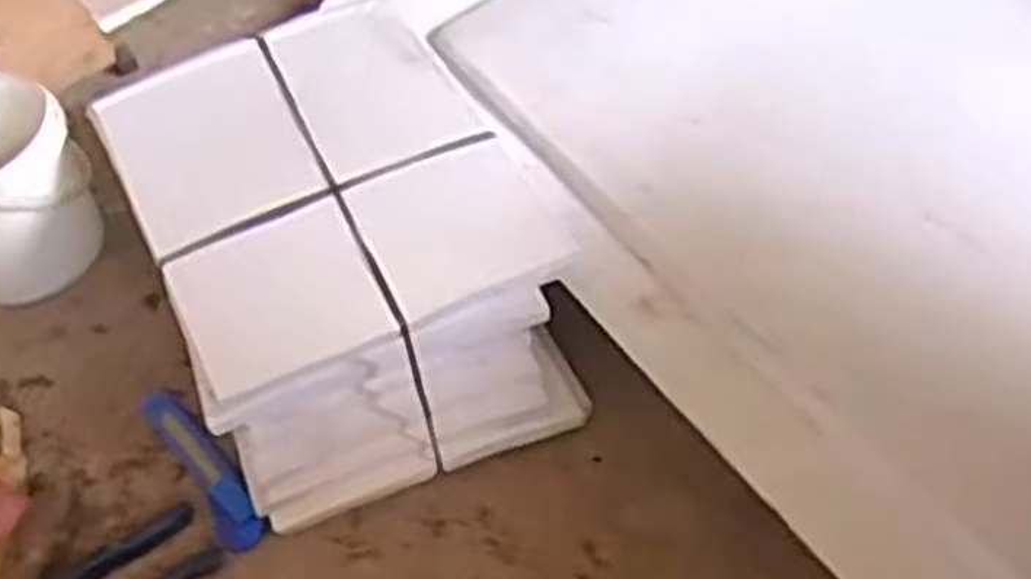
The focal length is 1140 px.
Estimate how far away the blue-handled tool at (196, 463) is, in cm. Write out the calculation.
Opposite edges: (158, 391), (254, 550)
Physical size across the line of sight ≈ 11.9 cm
Size in pixels = √((254 − 158)² + (550 − 391)²) = 186 px
Distance = focal length × physical size ÷ size in pixels = 1140 × 11.9 ÷ 186 = 72.9 cm
